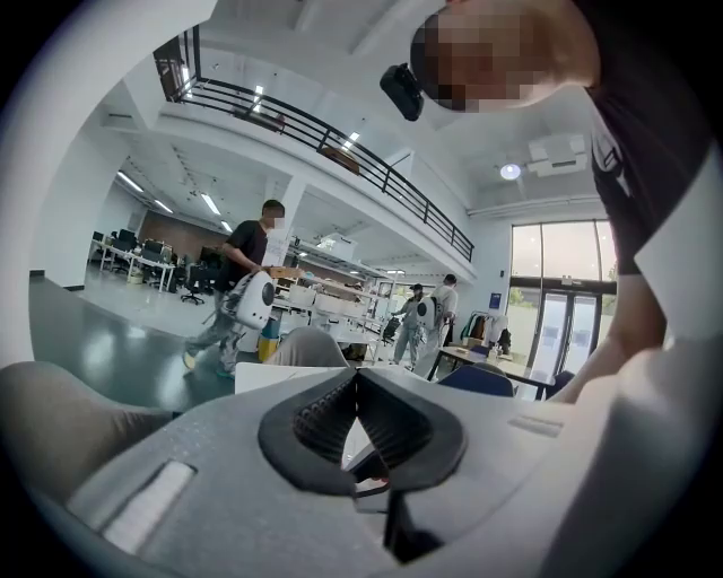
Of pixel (x=421, y=215) and pixel (x=380, y=221), the more distant from the viewpoint is pixel (x=421, y=215).
The depth gap between pixel (x=329, y=198) and the farther pixel (x=436, y=260) is 1.4 meters.
The z-distance from the camera to pixel (x=464, y=292) is 4.9 meters.
Pixel (x=329, y=198) and pixel (x=436, y=260) sit about 2.7 meters from each other.
From pixel (x=506, y=216) to pixel (x=290, y=211) it is 6.1 meters.
Pixel (x=506, y=216) is at a depth of 4.2 meters.
Pixel (x=421, y=215) and pixel (x=380, y=221) sit about 1.7 meters from each other.
The camera's distance to pixel (x=290, y=211) comes out to 2.0 meters.
